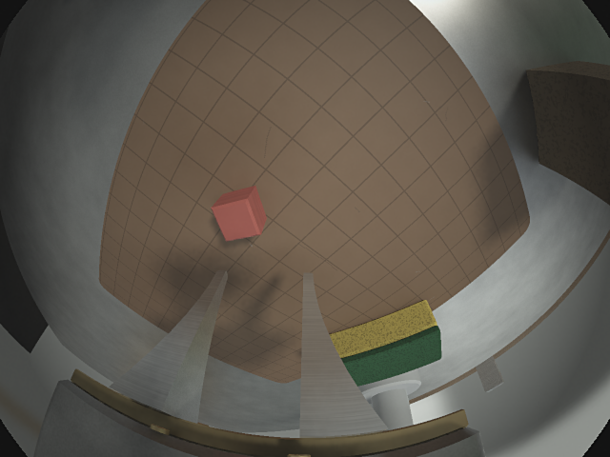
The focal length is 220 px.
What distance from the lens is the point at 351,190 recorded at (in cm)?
10.5

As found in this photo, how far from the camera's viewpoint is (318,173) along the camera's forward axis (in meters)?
0.101

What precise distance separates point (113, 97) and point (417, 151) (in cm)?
16.6

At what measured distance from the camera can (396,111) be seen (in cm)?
8.4

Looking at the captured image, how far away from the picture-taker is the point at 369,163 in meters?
0.098

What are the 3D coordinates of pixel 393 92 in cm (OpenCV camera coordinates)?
(3.9, -5.9, 8.0)

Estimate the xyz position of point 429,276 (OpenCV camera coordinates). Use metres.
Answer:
(0.085, 0.033, 0.134)

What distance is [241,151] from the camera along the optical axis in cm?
9.6

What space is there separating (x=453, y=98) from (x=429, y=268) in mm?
104

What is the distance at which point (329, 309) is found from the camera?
0.492 feet

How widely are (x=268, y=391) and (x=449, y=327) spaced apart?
0.253 metres

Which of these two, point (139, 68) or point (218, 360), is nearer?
point (139, 68)

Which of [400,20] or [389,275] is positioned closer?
[400,20]

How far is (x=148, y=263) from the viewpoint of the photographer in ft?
0.438

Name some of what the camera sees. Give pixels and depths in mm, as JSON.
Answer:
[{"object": "sponge", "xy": [390, 344], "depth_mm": 131}, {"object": "cube", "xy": [239, 213], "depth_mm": 92}]

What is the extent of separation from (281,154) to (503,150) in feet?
0.413

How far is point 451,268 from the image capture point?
13.0 centimetres

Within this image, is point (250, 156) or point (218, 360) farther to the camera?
point (218, 360)
